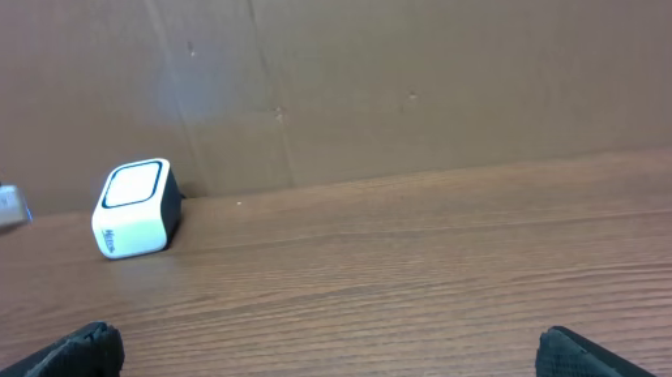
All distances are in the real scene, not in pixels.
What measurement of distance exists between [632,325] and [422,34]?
39.9 centimetres

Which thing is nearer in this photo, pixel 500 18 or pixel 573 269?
pixel 573 269

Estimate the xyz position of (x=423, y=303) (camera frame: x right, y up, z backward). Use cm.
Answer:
(7.7, -10.1, -37.3)

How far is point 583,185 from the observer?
0.51 m

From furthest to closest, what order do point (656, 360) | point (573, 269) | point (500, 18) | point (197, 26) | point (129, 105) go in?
1. point (129, 105)
2. point (197, 26)
3. point (500, 18)
4. point (573, 269)
5. point (656, 360)

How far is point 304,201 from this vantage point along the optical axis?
1.992 feet

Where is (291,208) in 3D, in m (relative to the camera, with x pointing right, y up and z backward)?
(-0.062, -0.027, -0.592)

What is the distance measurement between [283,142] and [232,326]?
12.42 inches

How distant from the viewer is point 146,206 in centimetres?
53.1

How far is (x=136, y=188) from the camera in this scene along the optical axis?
1.835 ft

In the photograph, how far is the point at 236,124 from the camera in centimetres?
63.2

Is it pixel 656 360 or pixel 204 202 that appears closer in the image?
pixel 656 360

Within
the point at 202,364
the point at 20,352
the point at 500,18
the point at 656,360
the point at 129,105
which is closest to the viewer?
the point at 656,360

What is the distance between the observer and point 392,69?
0.57 m

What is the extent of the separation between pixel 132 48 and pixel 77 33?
0.08 meters

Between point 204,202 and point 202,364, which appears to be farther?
point 204,202

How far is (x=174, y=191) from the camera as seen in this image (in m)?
0.60

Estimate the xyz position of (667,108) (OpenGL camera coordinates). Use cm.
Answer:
(43.3, 10.4, -54.7)

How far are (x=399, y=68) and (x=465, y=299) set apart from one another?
0.33 m

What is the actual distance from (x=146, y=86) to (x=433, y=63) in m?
0.42

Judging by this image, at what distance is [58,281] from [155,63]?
32.0 cm

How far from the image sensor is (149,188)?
1.825ft

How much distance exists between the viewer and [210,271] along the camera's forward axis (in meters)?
0.48
